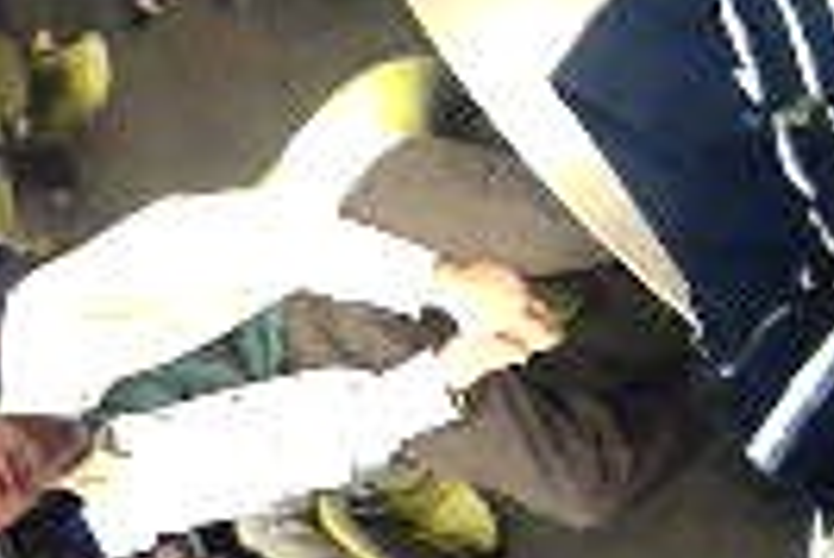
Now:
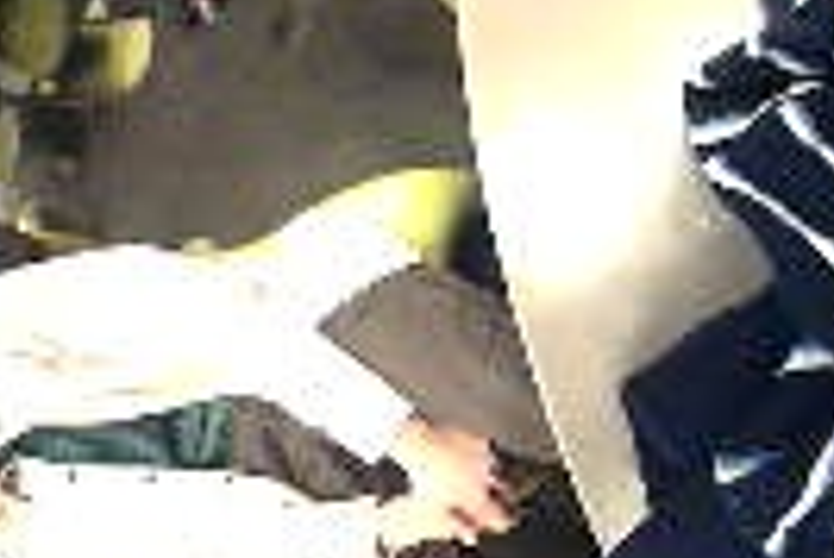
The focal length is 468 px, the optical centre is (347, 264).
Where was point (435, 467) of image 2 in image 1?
[473, 299]
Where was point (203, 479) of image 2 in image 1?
[277, 385]
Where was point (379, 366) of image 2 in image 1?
[400, 229]
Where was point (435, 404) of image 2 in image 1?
[458, 250]
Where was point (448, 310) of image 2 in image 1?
[446, 165]
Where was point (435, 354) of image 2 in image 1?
[446, 203]
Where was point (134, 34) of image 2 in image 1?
[88, 52]
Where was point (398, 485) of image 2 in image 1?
[446, 330]
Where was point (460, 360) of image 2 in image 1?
[469, 203]
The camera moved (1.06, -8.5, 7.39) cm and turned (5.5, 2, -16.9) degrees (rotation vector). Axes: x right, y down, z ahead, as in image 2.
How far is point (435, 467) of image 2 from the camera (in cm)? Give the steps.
In image 1: (473, 299)
Lens distortion: too large to triangulate
Estimated depth ~ 47.8 cm
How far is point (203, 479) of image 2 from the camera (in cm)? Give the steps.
In image 1: (277, 385)
Lens distortion: too large to triangulate
Estimated depth ~ 55.9 cm
